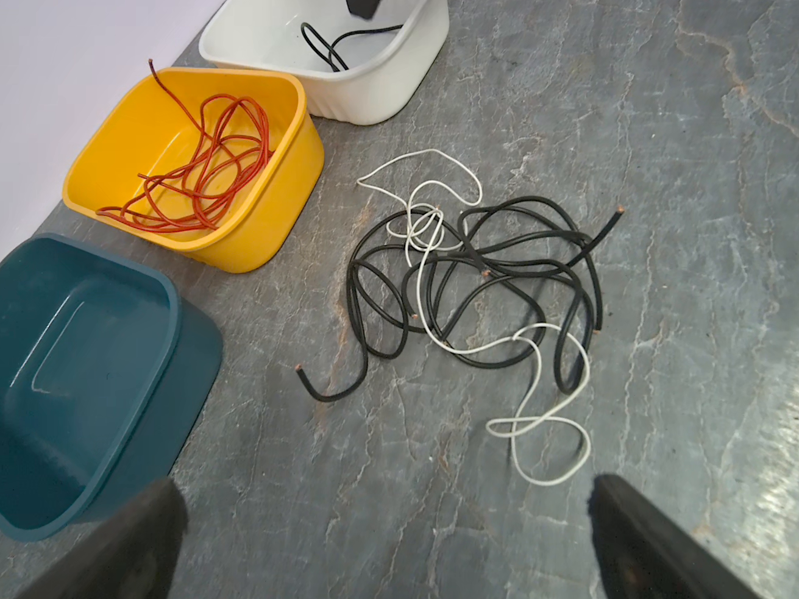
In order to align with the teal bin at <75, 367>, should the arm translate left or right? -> Left, judging by the image.
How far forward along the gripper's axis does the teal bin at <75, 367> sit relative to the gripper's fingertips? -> 23.6 cm along the approach axis.
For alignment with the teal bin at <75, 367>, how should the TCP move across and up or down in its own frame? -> It's 26.9 cm left and 15.3 cm down.
